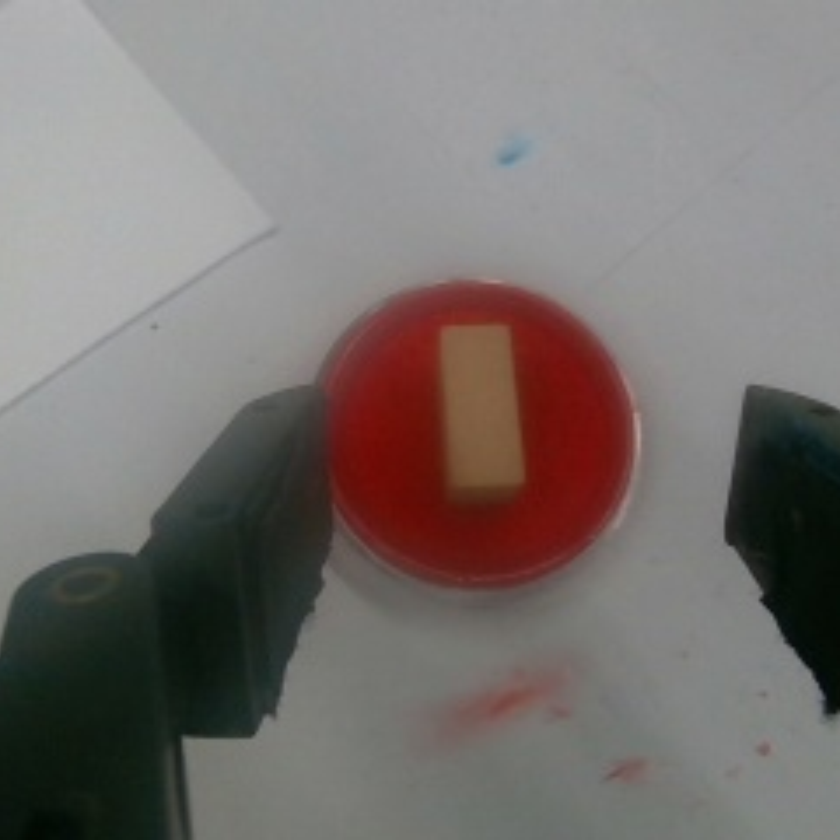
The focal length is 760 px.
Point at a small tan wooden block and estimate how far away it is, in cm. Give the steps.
Location: (481, 428)
Edge pixels: (483, 327), (483, 502)
Apparent size = 502 − 327 = 175 px
Actual size ≈ 3.7 cm
Distance from the camera = focal length × actual size ÷ apparent size = 760 × 3.7 ÷ 175 = 16.1 cm
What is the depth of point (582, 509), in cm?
17.6
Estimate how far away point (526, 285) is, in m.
0.21
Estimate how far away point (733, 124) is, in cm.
23.2
